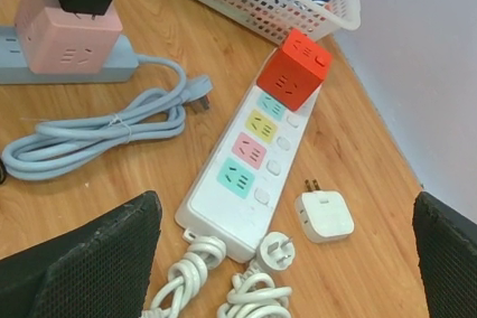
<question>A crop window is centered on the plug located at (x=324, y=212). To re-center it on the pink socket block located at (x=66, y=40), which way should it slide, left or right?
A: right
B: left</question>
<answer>B</answer>
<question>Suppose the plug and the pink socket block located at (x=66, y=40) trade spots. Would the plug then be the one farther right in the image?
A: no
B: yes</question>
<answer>A</answer>
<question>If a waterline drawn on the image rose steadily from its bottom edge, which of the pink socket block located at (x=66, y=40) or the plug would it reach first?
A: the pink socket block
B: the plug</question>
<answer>B</answer>
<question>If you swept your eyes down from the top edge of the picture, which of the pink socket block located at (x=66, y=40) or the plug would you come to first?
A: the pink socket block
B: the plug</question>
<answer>A</answer>
